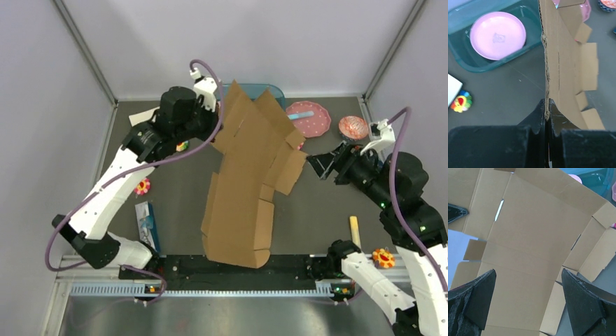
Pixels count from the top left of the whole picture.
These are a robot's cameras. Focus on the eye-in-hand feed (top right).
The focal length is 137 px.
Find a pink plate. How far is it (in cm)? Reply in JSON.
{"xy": [497, 31], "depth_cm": 52.2}
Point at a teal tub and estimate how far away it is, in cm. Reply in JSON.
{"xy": [457, 38], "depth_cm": 48.5}
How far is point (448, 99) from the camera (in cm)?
44.6
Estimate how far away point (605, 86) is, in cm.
52.4
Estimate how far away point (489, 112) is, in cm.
46.6
